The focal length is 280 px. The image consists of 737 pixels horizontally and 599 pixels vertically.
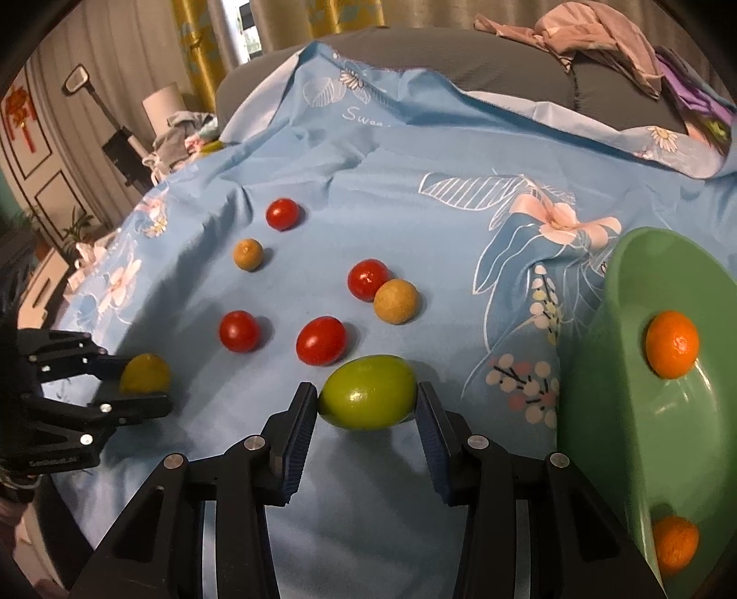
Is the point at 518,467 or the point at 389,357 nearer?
the point at 518,467

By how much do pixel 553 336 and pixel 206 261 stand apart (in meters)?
0.276

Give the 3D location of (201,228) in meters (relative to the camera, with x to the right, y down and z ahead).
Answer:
(-0.157, -0.083, 0.227)

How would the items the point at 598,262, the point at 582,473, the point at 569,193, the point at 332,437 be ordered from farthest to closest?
the point at 569,193 > the point at 598,262 > the point at 332,437 > the point at 582,473

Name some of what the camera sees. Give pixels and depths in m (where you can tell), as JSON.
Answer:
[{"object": "green bowl", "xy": [621, 349]}, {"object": "bright green fruit", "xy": [368, 392], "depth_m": 0.107}, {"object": "grey sofa", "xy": [460, 60]}]

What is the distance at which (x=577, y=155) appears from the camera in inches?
11.26

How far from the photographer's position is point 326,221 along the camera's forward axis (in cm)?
24.7

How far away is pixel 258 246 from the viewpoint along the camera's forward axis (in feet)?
0.710

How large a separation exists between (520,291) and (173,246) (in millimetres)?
342

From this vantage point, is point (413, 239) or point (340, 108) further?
point (340, 108)

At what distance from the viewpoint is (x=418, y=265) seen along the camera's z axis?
199mm

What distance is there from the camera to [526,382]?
106mm

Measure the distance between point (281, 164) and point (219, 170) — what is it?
11.1 centimetres

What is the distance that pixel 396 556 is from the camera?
8.3 cm

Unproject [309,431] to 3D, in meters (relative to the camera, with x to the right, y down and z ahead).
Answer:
(-0.022, 0.043, 0.099)

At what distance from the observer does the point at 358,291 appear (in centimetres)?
17.6

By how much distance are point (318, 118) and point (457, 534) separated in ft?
1.804

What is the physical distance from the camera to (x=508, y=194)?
195 mm
